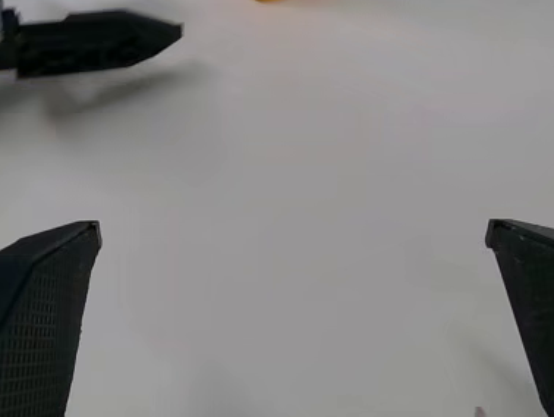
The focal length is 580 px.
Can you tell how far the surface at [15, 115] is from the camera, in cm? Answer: 26.9
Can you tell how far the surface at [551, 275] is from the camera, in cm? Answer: 8.8
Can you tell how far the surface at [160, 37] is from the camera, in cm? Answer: 25.9
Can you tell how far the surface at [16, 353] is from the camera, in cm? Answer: 6.6
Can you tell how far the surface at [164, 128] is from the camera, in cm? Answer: 24.8
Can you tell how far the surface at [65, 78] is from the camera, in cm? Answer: 28.5
